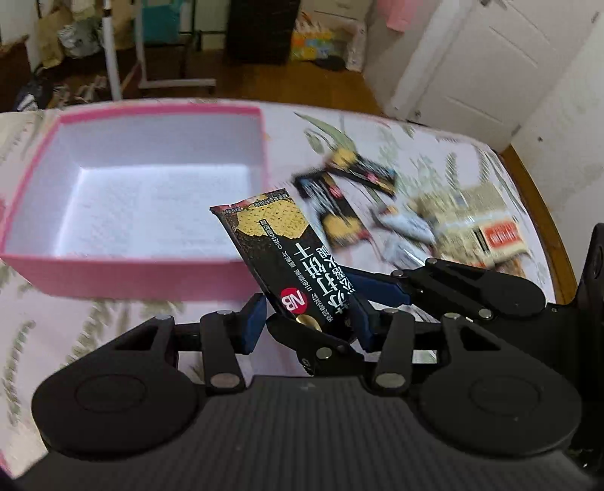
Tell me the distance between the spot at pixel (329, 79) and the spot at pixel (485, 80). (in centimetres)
92.2 centimetres
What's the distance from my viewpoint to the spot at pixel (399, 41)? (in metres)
1.166 metres
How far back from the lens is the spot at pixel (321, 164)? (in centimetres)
45.7 centimetres
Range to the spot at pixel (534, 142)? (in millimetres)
1358 millimetres
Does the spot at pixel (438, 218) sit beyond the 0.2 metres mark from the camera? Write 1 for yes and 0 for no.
1
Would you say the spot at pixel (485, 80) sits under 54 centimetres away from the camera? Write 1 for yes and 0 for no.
0
